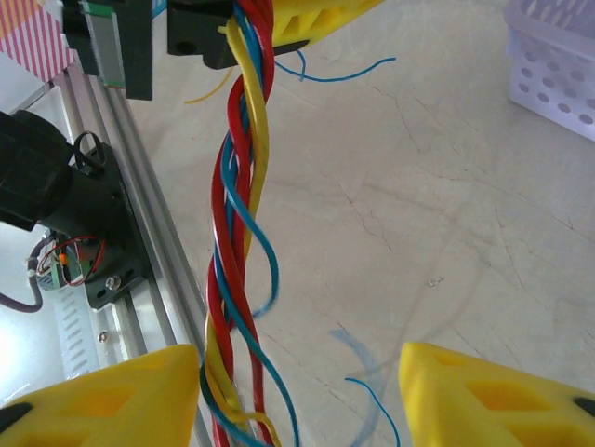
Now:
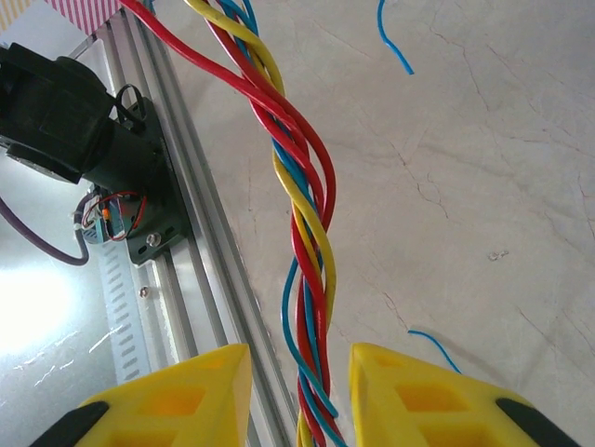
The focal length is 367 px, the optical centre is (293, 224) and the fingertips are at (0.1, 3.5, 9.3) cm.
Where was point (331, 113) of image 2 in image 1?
[283, 157]
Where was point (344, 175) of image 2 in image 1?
[297, 214]
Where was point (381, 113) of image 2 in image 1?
[328, 156]
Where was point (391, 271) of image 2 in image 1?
[343, 301]
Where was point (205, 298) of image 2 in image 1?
[167, 338]
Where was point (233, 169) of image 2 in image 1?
[192, 211]
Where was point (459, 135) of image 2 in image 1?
[396, 175]
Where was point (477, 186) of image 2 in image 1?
[414, 220]
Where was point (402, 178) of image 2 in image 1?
[348, 215]
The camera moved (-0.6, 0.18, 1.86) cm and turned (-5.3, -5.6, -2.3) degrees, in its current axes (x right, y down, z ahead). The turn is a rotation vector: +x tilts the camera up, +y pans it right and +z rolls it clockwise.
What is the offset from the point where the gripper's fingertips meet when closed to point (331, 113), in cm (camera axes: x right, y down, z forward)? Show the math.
Same point in image 1: (283, 157)
Lens distortion: small
Corrected for the turn = (283, 157) rotated by (5.3, 5.6, 2.3) degrees = (323, 121)
Parallax in x = 323 - 331 = -8 px, too small to triangulate
Estimated depth ≈ 31.2 cm
Right of the camera = (x - centre x) · depth / focal length = (331 - 293) · 31.2 / 367 = 3.2 cm
Down from the camera = (y - centre y) · depth / focal length = (113 - 224) · 31.2 / 367 = -9.4 cm
Offset = (right, down, depth) - fingertips = (3.2, -9.4, 31.2) - (0.1, 3.5, 9.3) = (3.1, -12.9, 21.9) cm
Between the fingers? no
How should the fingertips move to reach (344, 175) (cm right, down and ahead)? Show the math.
Same point in image 1: (297, 214)
Lens distortion: small
Corrected for the turn = (297, 214) rotated by (5.3, 5.6, 2.3) degrees = (334, 181)
Parallax in x = 334 - 344 = -10 px
Pixels from centre = 334 - 293 = 41 px
Depth = (focal length · move right - pixels from centre · move ahead) / parallax = (367 · (-0.6) - 41 · 1.86) / (-10) = (-220.2 - 76.26) / (-10) = -296.46 / (-10) = 29.6 cm
Right of the camera = (x - centre x) · depth / focal length = (344 - 293) · 29.6 / 367 = 4.1 cm
Down from the camera = (y - centre y) · depth / focal length = (175 - 224) · 29.6 / 367 = -4.0 cm
Offset = (right, down, depth) - fingertips = (4.1, -4.0, 29.6) - (0.1, 3.5, 9.3) = (4.0, -7.5, 20.3) cm
Between the fingers? no
